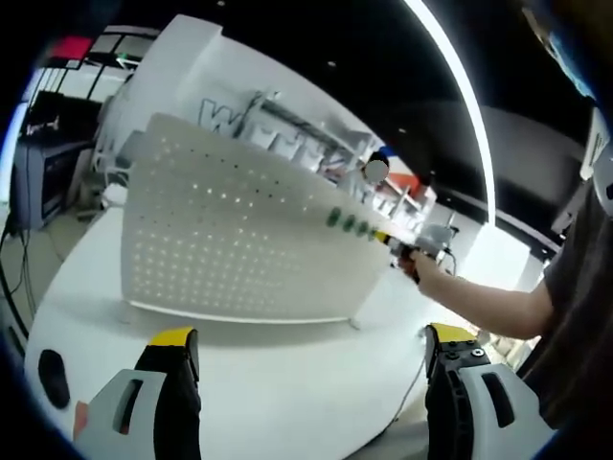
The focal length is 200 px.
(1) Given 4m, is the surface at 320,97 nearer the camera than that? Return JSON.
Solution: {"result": true}
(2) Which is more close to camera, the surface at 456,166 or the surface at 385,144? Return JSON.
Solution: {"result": "surface at 456,166"}
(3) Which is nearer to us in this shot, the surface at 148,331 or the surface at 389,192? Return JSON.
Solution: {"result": "surface at 148,331"}
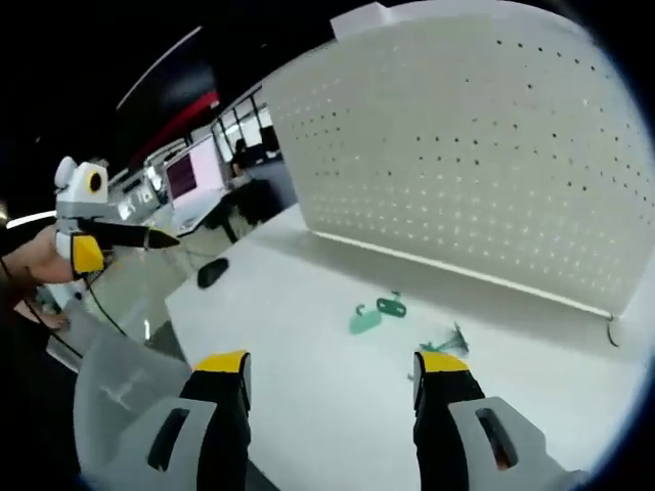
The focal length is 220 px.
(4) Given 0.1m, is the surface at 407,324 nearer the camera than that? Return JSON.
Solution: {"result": false}
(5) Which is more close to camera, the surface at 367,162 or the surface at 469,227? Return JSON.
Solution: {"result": "surface at 469,227"}
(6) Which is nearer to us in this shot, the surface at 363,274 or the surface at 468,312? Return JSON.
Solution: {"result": "surface at 468,312"}
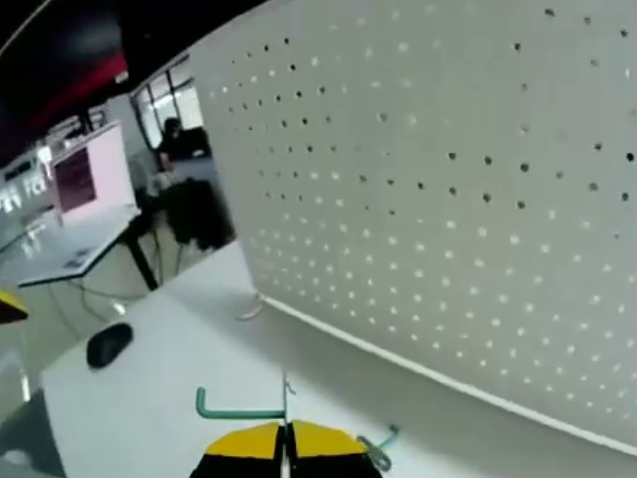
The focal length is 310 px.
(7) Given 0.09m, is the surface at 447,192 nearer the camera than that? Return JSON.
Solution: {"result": false}
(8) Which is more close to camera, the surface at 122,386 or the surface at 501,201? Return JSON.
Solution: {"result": "surface at 501,201"}
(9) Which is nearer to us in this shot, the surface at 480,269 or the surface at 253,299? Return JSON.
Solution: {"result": "surface at 480,269"}
